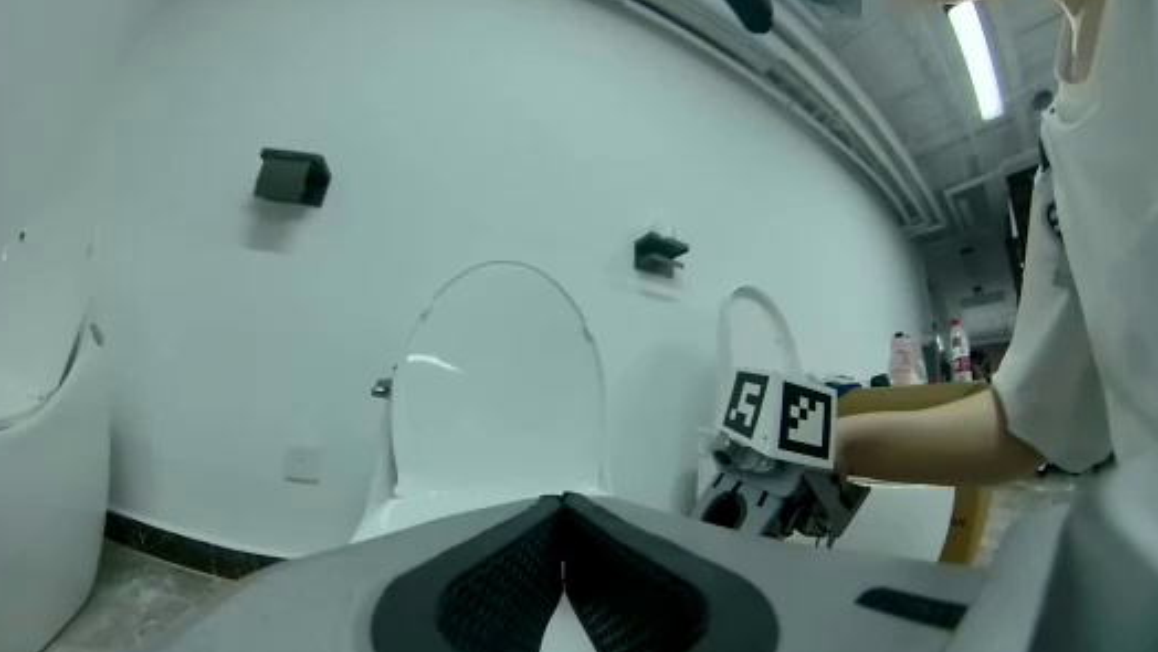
Question: Tell me the width of the lid at (498, 392) in the real world.
A) 8.7 in
B) 13.8 in
C) 5.4 in
Answer: B

Question: What's the range from the camera to the lid at (498, 392)?
A) 21.3 in
B) 14.1 in
C) 32.3 in
Answer: A

